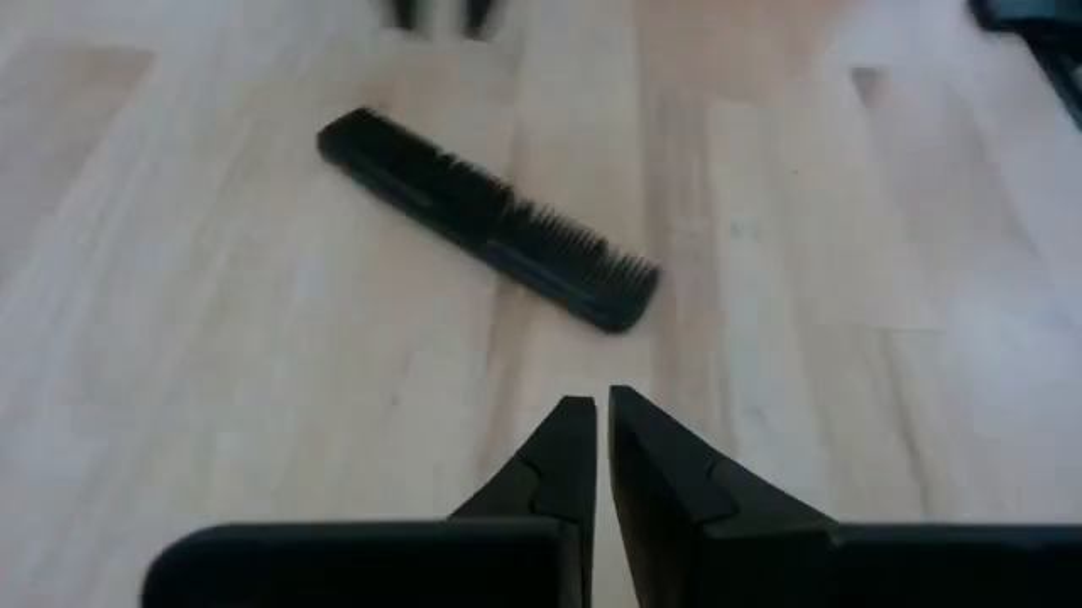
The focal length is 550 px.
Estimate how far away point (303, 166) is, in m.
0.186
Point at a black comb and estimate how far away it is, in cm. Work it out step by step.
Pixel: (487, 217)
Endpoints: (324, 129), (646, 307)
Size in pixels = √((646 − 324)² + (307 − 129)²) = 368 px
Actual size ≈ 12.3 cm
Depth = focal length × actual size ÷ size in pixels = 550 × 12.3 ÷ 368 = 18.4 cm
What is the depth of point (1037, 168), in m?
0.214
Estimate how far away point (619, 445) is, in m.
0.091
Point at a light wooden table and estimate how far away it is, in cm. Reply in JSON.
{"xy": [205, 389], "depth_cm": 14.5}
